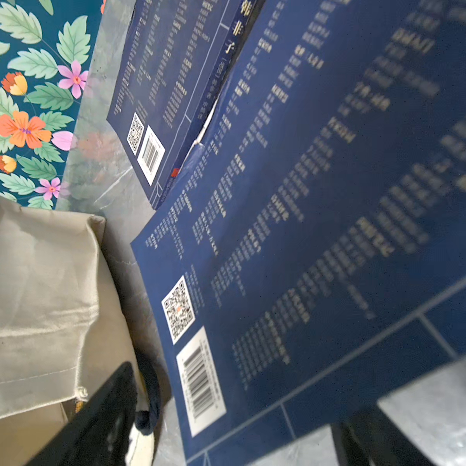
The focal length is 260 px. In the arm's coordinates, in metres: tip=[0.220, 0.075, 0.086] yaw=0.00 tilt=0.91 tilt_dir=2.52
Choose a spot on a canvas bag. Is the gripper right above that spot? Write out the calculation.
Canvas bag: pixel (4, 337)
Spot straight below the gripper: (267, 353)
Gap right in the picture ≈ -0.227 m
Gap up in the picture ≈ -0.038 m (measured in the arm's xy plane; from this camera angle, the point appears above the landing spot)
Picture right, in the arm's axes = (cos(yaw), sin(yaw)) = (cos(0.00), sin(0.00)) = (1.000, 0.000)
Picture up, in the arm's axes = (-sin(yaw), cos(yaw)) = (0.000, 1.000)
Move = gap right · picture right + gap up · picture up = -0.227 · (1.000, 0.000) + (-0.038) · (0.000, 1.000) = (-0.227, -0.038) m
New position = tip + move = (0.220, 0.075) + (-0.227, -0.038) = (-0.007, 0.037) m
Distance to move = √((-0.227)² + (-0.038)²) = 0.230 m
Lined up (within 0.02 m)? 0.230 ≥ 0.02, so no
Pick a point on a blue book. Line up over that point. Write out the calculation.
Blue book: pixel (185, 36)
Spot straight below the gripper: (267, 353)
Gap right in the picture ≈ -0.058 m
Gap up in the picture ≈ 0.158 m
Picture right, in the arm's axes = (cos(yaw), sin(yaw)) = (cos(0.00), sin(0.00)) = (1.000, 0.000)
Picture up, in the arm's axes = (-sin(yaw), cos(yaw)) = (0.000, 1.000)
Move = gap right · picture right + gap up · picture up = -0.058 · (1.000, 0.000) + 0.158 · (0.000, 1.000) = (-0.058, 0.158) m
New position = tip + move = (0.220, 0.075) + (-0.058, 0.158) = (0.162, 0.233) m
Distance to move = √((-0.058)² + 0.158²) = 0.168 m
Lined up before moving (within 0.02 m)? 0.168 ≥ 0.02, so no
